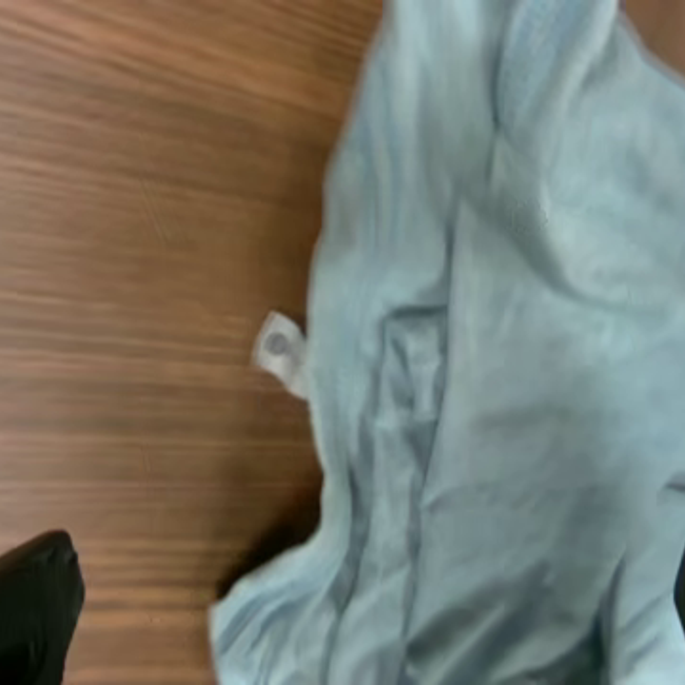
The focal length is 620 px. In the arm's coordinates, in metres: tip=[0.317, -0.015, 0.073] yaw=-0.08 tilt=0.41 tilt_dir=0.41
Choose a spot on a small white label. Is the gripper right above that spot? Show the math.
Small white label: pixel (278, 354)
Where the gripper would land: (270, 386)
Offset right in the image ≈ 0.003 m
Offset up in the image ≈ 0.008 m
Image right, in the arm's axes = (cos(yaw), sin(yaw)) = (cos(-0.08), sin(-0.08)) = (0.997, -0.080)
Image up, in the arm's axes = (-sin(yaw), cos(yaw)) = (0.080, 0.997)
Move = offset right · image right + offset up · image up = 0.003 · (0.997, -0.080) + 0.008 · (0.080, 0.997) = (0.004, 0.008) m
New position = tip + move = (0.317, -0.015) + (0.004, 0.008) = (0.321, -0.007) m
Distance to move = √(0.004² + 0.008²) = 0.009 m
Lined up (within 0.02 m)? 0.009 < 0.02, so yes
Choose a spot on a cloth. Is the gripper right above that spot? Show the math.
Cloth: pixel (651, 332)
Where the gripper would land: (270, 386)
Offset right in the image ≈ 0.138 m
Offset up in the image ≈ 0.004 m
Image right, in the arm's axes = (cos(yaw), sin(yaw)) = (cos(-0.08), sin(-0.08)) = (0.997, -0.080)
Image up, in the arm's axes = (-sin(yaw), cos(yaw)) = (0.080, 0.997)
Move = offset right · image right + offset up · image up = 0.138 · (0.997, -0.080) + 0.004 · (0.080, 0.997) = (0.138, -0.007) m
New position = tip + move = (0.317, -0.015) + (0.138, -0.007) = (0.455, -0.022) m
Distance to move = √(0.138² + (-0.007)²) = 0.138 m
Lined up (within 0.02 m)? 0.138 ≥ 0.02, so no
